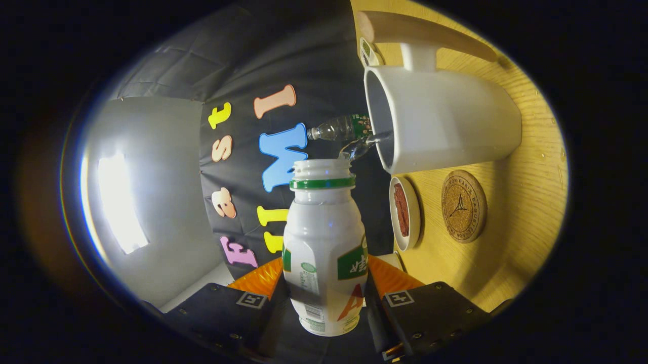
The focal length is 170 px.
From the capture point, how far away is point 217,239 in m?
0.996

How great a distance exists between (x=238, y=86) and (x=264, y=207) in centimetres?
91.9

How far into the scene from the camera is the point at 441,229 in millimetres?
165

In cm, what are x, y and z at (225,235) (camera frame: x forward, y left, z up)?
(96.3, 73.3, -38.5)

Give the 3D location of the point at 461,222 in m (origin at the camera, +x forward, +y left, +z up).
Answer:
(0.114, -0.124, -0.037)

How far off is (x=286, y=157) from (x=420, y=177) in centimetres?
66.2

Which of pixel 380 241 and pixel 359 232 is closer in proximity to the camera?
pixel 359 232

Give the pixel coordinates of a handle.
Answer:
(425, 32)

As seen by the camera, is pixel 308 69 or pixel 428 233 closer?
pixel 428 233

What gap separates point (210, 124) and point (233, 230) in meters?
0.877

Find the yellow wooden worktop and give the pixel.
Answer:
(526, 238)

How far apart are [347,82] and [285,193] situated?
2.319 feet

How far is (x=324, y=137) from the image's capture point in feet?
1.105

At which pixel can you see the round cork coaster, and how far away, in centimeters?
[463,206], 11.3 centimeters

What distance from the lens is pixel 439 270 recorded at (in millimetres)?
152

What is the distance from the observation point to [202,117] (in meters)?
0.915

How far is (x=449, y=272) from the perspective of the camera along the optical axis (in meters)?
0.123

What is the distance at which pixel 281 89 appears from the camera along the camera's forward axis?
729 mm

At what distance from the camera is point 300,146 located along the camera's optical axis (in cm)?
75.1

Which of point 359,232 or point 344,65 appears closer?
point 359,232

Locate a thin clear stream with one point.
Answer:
[362,145]
